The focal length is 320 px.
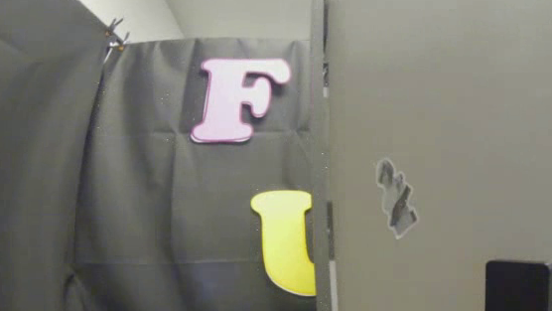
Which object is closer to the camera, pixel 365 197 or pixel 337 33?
pixel 365 197

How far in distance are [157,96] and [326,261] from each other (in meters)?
0.90

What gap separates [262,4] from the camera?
246.3 centimetres

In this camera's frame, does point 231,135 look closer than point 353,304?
No

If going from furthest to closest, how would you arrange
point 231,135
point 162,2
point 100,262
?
point 162,2
point 231,135
point 100,262

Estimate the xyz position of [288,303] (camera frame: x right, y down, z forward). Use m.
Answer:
(0.018, 0.429, 0.737)

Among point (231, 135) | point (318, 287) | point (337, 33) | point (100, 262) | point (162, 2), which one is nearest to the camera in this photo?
point (318, 287)

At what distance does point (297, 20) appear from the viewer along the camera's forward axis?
2652 mm

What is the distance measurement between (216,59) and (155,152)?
17.22 inches

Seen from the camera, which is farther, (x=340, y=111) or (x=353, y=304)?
(x=340, y=111)

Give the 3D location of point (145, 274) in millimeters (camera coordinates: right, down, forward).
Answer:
(-362, 330, 738)

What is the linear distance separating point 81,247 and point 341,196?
78.6 cm

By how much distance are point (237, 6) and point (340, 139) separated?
2.66m

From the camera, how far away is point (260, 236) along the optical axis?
0.82 metres

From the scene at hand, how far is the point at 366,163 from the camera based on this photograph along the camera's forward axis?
27.1cm

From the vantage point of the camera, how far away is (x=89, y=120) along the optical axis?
91.0cm

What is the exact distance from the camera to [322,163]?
32.5cm

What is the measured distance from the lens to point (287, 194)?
0.88 m

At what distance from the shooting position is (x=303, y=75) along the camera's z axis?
112.1 centimetres

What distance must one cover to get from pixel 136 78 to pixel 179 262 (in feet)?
2.30

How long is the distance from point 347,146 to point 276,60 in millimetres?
909

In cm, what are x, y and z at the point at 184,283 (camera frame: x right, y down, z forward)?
(-25.5, 35.9, 74.1)

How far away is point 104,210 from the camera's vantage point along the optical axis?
797mm
